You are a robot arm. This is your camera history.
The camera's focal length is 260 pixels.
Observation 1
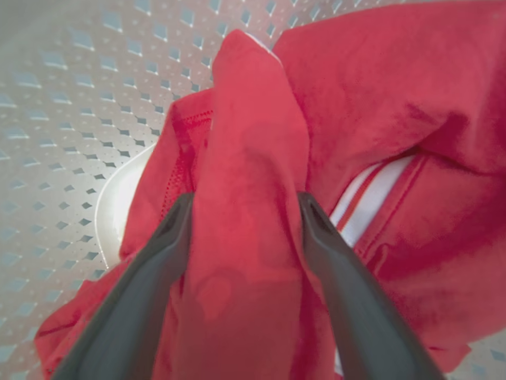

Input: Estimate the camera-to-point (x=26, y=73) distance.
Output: 3.4 inches.
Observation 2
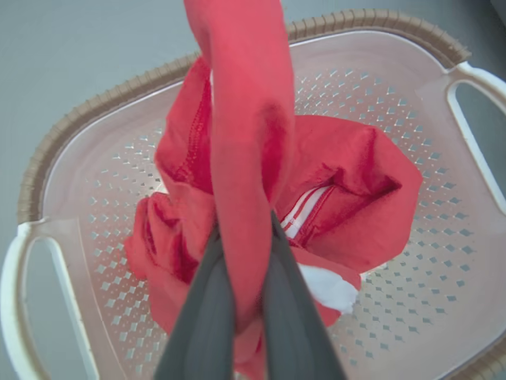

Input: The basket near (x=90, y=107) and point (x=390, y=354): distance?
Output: 9.8 inches.
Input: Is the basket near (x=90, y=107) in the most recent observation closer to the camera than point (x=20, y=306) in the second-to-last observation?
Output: No.
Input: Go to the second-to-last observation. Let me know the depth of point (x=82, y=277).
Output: 6.2 inches.
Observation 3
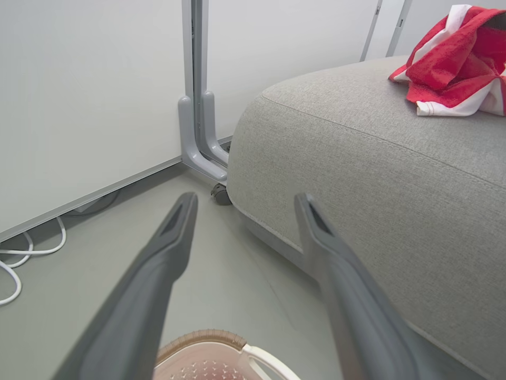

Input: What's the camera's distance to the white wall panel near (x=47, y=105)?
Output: 16.7 inches.
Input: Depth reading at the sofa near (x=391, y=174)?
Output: 11.7 inches.
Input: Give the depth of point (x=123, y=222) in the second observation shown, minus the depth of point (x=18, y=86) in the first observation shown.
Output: 5.4 inches.
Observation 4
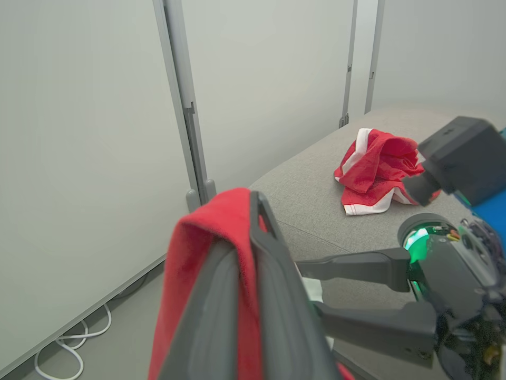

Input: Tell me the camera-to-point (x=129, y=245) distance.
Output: 27.6 inches.
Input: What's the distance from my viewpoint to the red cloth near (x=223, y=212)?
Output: 3.4 inches.
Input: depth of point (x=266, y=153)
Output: 41.8 inches.
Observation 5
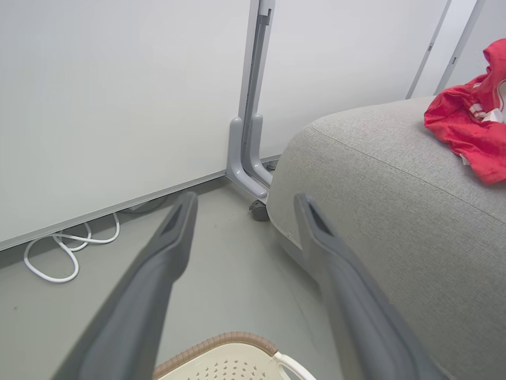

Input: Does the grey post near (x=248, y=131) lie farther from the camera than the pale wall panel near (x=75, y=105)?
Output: Yes.
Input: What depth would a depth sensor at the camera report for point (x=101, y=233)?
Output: 24.2 inches.
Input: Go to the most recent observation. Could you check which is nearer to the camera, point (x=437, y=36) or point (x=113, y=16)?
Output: Point (x=113, y=16).
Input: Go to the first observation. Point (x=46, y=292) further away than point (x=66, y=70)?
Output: Yes.
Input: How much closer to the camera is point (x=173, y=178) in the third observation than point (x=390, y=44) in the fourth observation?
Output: 16.2 inches.
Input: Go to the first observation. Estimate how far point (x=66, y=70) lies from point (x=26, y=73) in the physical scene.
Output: 0.5 inches.
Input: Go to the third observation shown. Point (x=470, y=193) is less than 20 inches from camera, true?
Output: Yes.
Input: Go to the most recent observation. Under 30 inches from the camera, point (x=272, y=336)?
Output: Yes.
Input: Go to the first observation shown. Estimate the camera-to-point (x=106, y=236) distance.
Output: 7.2 inches.
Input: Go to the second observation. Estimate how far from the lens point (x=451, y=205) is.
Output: 7.7 inches.
